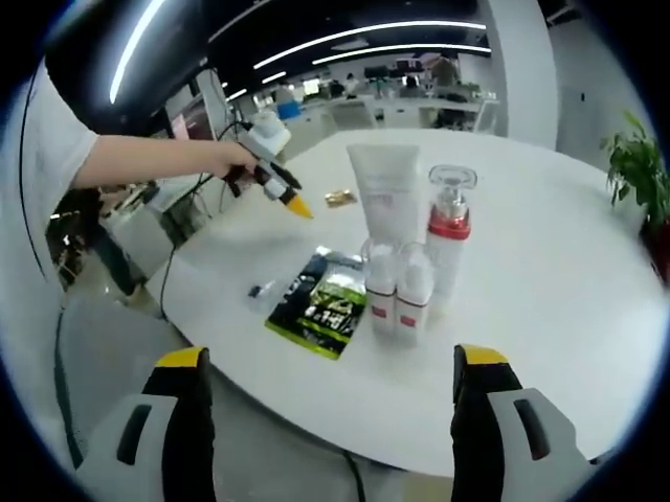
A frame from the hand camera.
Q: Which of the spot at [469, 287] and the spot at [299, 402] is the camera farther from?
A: spot at [469, 287]
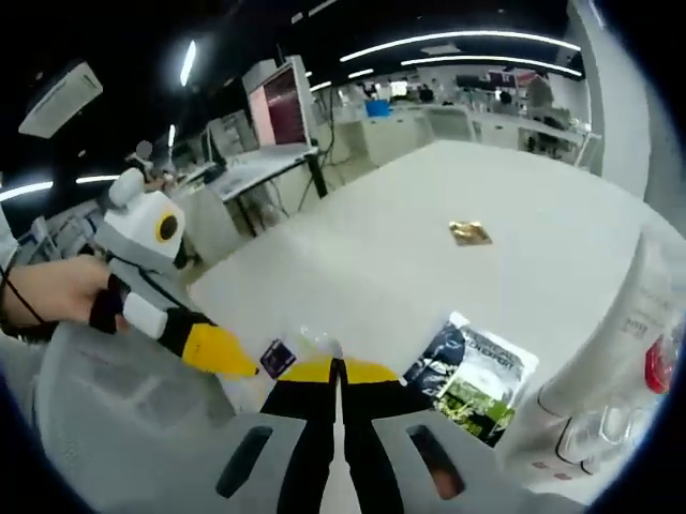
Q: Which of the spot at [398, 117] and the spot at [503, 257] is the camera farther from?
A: spot at [398, 117]
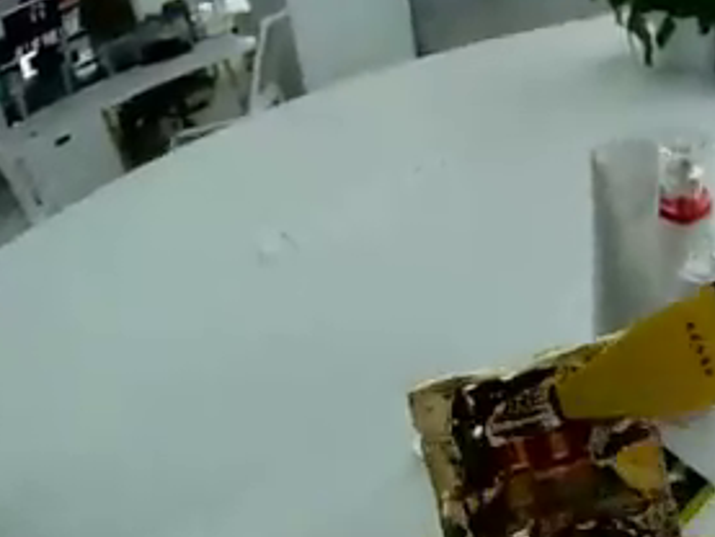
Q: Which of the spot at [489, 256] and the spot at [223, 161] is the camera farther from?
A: spot at [223, 161]
